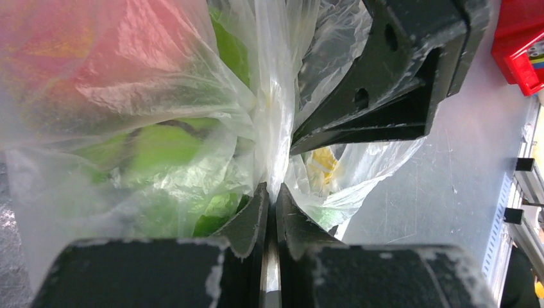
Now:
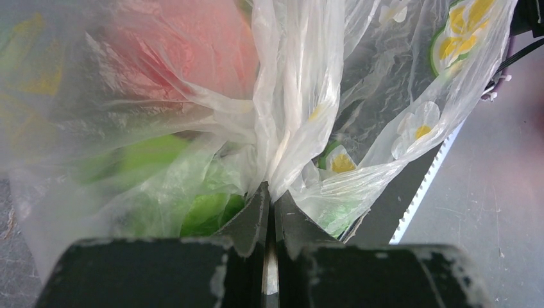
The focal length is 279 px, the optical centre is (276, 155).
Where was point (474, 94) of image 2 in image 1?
hidden
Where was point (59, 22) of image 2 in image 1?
out of view
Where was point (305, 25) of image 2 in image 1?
out of view
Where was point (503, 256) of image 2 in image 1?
[456, 192]
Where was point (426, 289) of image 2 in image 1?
on the gripper
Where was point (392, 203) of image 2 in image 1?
hidden
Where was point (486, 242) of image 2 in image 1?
[441, 182]
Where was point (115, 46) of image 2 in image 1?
out of view
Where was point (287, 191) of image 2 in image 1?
moved
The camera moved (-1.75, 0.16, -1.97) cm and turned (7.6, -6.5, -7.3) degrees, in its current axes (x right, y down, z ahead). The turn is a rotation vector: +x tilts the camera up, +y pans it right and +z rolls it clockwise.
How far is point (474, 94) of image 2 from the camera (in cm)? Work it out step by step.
Same point in image 1: hidden, so can't triangulate
Depth by eye: about 16.6 cm
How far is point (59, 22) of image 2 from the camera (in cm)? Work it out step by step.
Same point in image 1: out of view, so can't triangulate
Depth by eye: about 14.3 cm
